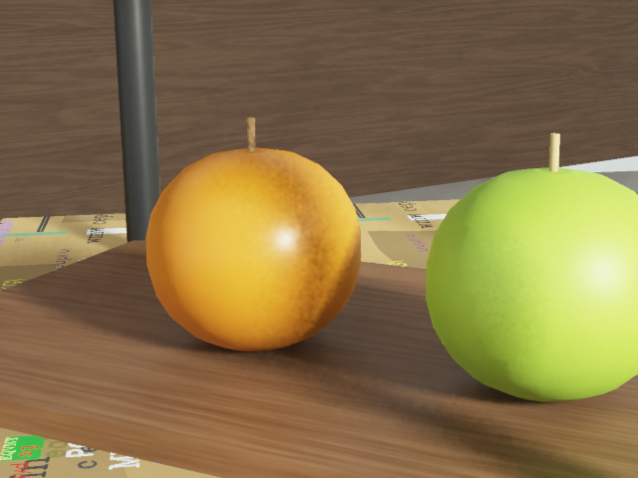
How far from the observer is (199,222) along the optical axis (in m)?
0.32

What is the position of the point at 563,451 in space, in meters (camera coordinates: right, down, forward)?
(0.061, 0.053, 0.271)

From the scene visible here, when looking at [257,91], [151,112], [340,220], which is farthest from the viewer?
[257,91]

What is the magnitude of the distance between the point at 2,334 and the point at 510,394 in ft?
0.57

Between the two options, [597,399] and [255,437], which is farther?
[597,399]

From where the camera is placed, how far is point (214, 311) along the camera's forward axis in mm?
319

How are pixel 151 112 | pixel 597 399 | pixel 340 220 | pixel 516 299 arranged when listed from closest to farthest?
1. pixel 516 299
2. pixel 597 399
3. pixel 340 220
4. pixel 151 112

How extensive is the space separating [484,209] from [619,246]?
0.04m

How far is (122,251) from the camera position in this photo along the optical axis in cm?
46.9

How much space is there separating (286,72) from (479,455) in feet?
13.30

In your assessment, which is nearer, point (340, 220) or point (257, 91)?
point (340, 220)

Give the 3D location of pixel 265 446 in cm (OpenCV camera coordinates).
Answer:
(-1.4, 5.3, 27.6)

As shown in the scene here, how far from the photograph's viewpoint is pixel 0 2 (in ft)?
11.89

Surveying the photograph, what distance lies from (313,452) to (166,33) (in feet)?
12.52

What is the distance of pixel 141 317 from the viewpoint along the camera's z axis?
380 millimetres

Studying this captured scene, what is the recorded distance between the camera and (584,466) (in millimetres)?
263

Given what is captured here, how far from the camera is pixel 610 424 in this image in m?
0.29

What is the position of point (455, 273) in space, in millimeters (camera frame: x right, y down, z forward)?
(36, 9, 285)

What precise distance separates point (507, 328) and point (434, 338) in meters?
0.08

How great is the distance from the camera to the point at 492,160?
4920 mm

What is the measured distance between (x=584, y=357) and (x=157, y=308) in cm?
17.1

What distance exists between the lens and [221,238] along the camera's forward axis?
0.31 m
